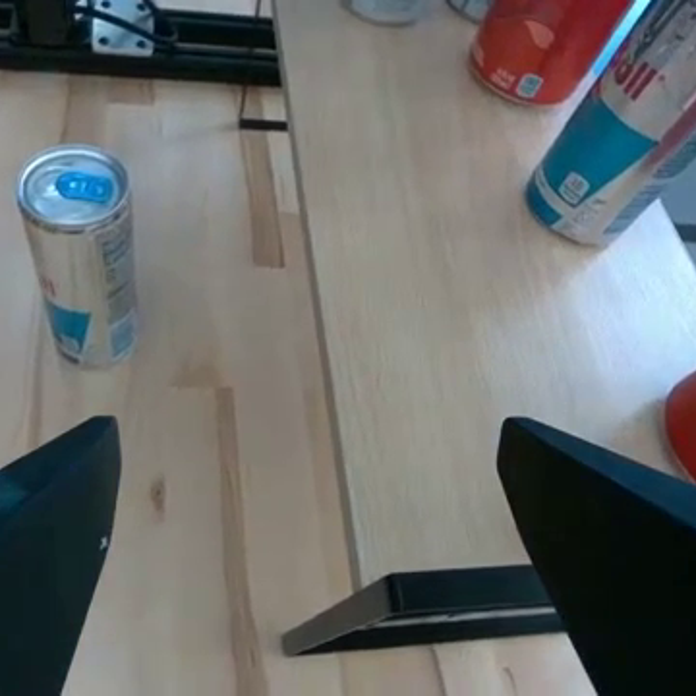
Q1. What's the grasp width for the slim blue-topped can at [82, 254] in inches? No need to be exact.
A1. 2 inches

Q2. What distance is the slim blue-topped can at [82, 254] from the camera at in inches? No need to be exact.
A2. 12 inches

